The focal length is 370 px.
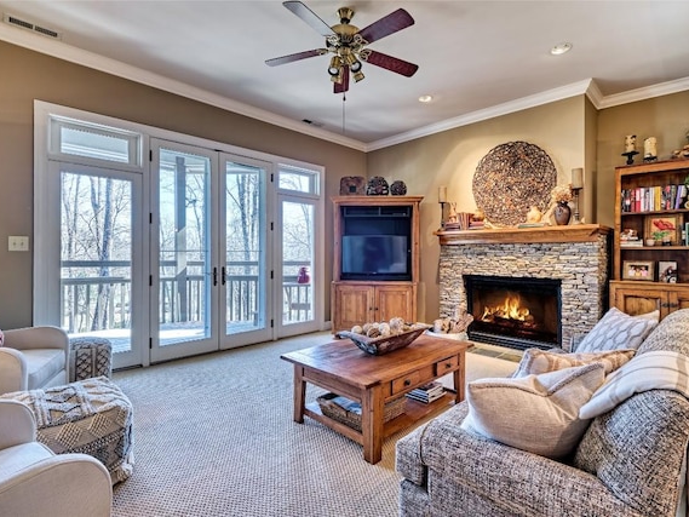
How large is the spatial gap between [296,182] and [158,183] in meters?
1.81

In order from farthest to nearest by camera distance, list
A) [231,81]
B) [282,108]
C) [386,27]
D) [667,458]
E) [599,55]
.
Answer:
[282,108] → [231,81] → [599,55] → [386,27] → [667,458]

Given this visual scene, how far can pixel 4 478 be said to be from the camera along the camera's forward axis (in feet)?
3.66

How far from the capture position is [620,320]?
2094mm

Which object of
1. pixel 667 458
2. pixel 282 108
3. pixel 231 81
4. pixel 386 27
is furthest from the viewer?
pixel 282 108

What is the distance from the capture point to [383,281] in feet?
16.5

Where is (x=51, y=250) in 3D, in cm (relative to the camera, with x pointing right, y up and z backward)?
(-255, 7, -332)

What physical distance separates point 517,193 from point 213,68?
353cm

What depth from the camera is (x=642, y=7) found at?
2547mm

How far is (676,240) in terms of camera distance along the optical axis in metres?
3.53

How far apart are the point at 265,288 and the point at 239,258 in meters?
0.53

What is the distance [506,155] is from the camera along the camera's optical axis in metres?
4.32

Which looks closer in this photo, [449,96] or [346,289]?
[449,96]

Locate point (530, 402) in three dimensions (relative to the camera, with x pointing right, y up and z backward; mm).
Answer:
(558, -431, -1075)

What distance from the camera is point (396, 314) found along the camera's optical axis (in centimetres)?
492

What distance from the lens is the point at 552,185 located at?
13.1 feet

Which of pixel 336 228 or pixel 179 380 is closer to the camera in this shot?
pixel 179 380

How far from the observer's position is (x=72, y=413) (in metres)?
1.78

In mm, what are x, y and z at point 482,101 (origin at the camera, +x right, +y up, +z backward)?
(1615, 1840, -4229)

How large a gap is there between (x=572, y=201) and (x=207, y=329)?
169 inches

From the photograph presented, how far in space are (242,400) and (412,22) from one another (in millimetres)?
2929

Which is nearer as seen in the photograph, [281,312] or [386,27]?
[386,27]

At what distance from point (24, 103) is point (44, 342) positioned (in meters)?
2.01
